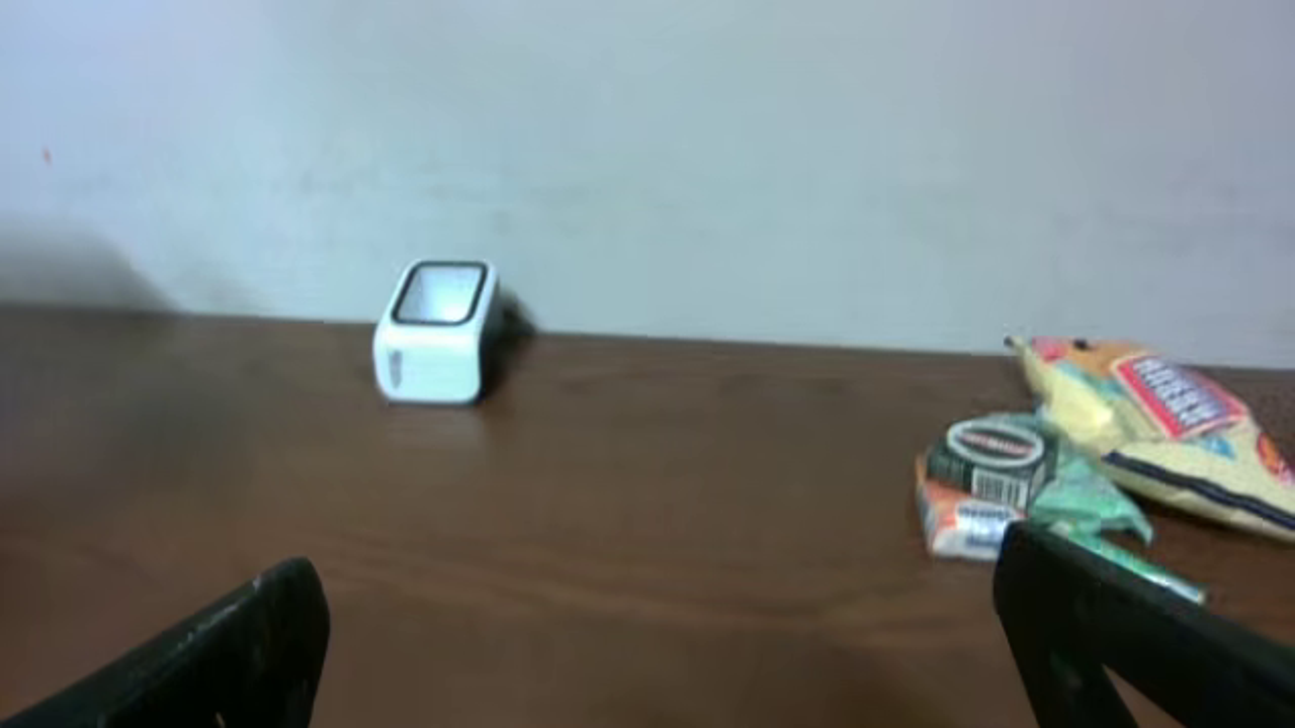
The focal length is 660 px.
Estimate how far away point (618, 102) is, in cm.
57.0
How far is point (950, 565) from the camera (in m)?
0.393
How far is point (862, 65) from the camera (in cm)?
53.7
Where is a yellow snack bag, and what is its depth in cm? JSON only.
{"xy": [1170, 433], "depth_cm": 43.5}
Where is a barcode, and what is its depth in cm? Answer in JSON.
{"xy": [994, 490], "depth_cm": 39.7}
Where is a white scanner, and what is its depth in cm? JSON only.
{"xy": [438, 330], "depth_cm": 53.3}
